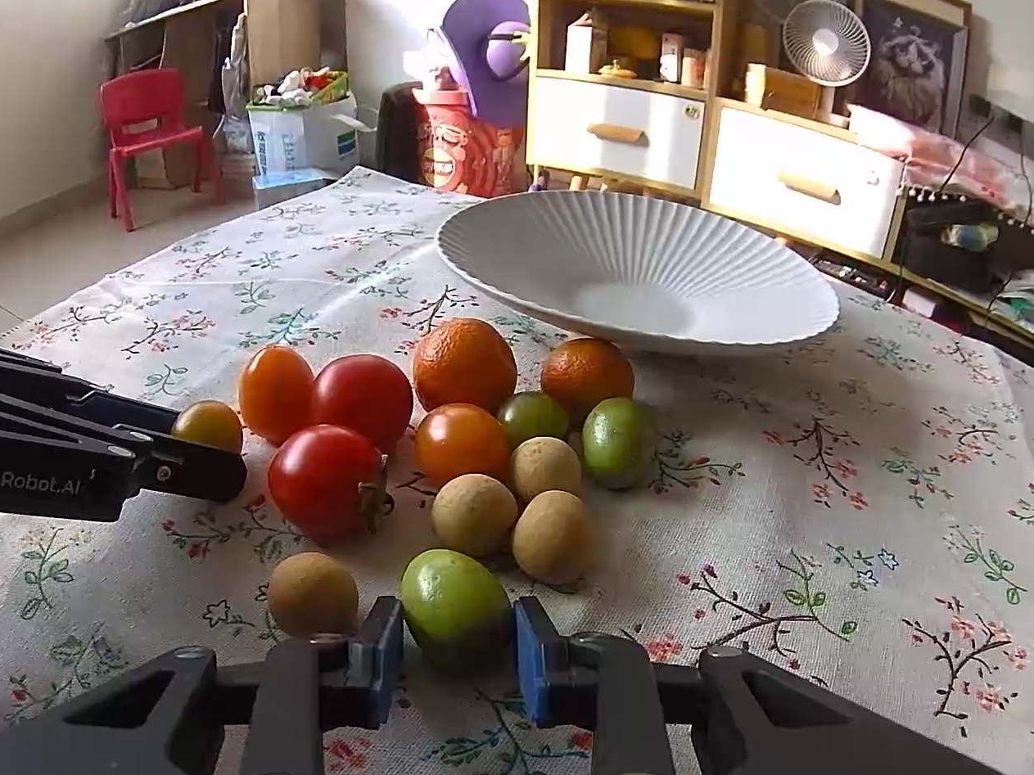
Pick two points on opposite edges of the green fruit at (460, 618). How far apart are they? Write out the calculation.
Physical span ≈ 3.0 cm
Edge pixels: (431, 550), (481, 665)
Span in the image = √((481 - 431)² + (665 - 550)²) = 125 px
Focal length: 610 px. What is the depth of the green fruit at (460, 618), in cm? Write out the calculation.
Distance = focal length × physical span / span in the image = 610 × 3.0 / 125 = 14.6 cm
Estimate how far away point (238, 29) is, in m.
1.320
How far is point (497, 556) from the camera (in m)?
0.183
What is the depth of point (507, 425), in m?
0.212
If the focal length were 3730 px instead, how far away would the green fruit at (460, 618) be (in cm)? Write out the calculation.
Distance = focal length × physical span / span in the image = 3730 × 3.0 / 125 = 89.5 cm
